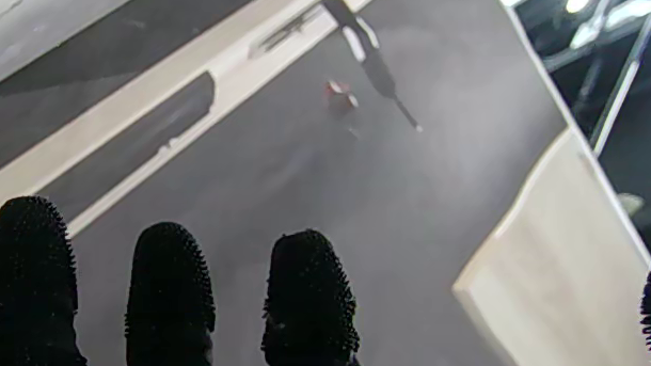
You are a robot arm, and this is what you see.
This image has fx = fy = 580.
Checking: how far is point column 188, row 130 from point column 348, row 225? In m, please. Digits only. -> 0.278
Checking: how far is point column 453, row 347 from point column 437, row 58? In m, please. Digits only. -> 0.492
Checking: how far is point column 542, row 265 from point column 564, row 155? In m, please. Digits only. -> 0.269
Estimate the camera's range to point column 542, row 265. In m, please. Digits only. -> 1.177
Distance from camera: which is greater, point column 564, row 155 or point column 453, row 309? -> point column 564, row 155
Between point column 453, row 347 and point column 437, row 58, which is at greater depth? -> point column 437, row 58
Is point column 188, row 130 farther from the camera than point column 348, row 225? True or false? -> False.
